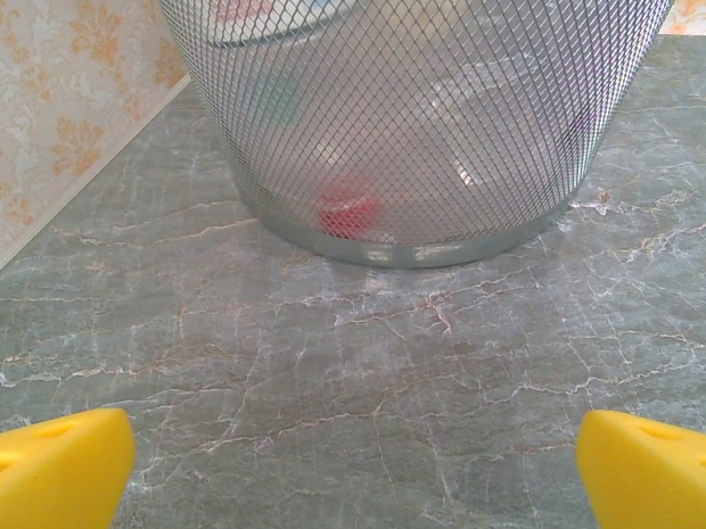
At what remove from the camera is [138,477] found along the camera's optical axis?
16.1 centimetres

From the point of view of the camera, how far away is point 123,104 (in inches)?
15.44

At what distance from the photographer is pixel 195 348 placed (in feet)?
0.640

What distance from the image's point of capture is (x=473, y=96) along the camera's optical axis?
0.479 feet

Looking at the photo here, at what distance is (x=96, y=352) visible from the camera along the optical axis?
7.77 inches

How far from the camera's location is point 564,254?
215 mm

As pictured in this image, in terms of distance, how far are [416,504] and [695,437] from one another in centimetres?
9.6

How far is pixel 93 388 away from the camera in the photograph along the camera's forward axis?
0.186 m

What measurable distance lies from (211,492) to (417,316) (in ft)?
0.347

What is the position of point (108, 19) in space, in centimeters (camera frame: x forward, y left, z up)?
(36.4, 20.1, 20.2)

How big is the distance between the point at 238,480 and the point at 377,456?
50 millimetres

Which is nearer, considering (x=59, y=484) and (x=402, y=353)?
(x=59, y=484)

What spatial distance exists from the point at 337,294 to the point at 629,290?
0.131m

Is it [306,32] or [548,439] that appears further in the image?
[548,439]

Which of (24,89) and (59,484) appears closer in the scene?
(59,484)

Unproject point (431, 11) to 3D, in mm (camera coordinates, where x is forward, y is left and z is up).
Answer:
(123, -21, 70)

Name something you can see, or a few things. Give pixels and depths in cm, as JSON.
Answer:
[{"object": "bin", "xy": [423, 129], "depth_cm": 15.4}]

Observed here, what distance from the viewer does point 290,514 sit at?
0.150 meters
